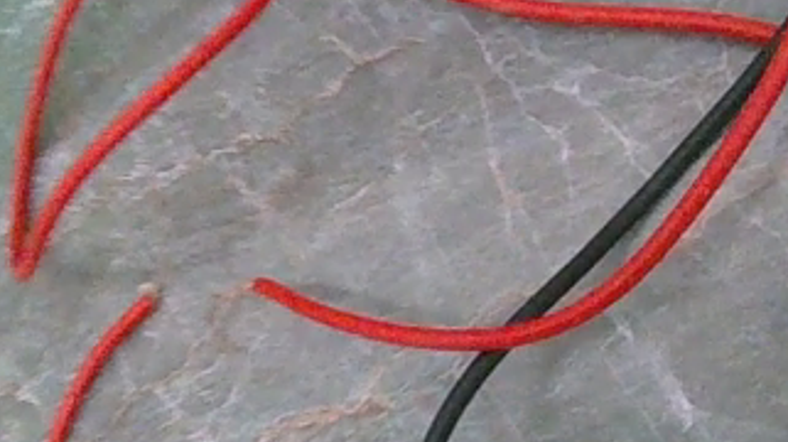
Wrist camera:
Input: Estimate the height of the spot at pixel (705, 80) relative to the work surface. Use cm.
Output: 0.0 centimetres.
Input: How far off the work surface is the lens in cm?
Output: 15.4 centimetres.
